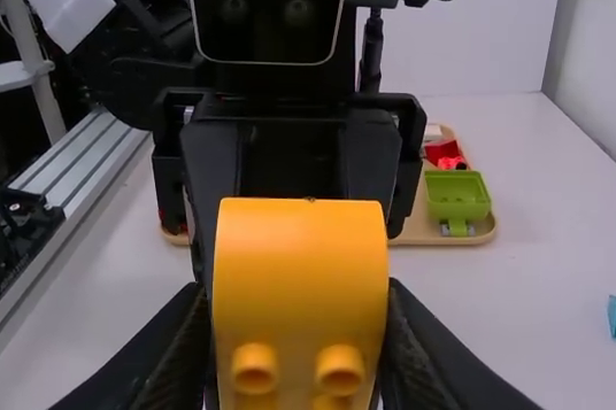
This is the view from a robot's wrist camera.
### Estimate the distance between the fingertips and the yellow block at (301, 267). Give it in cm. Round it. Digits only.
2

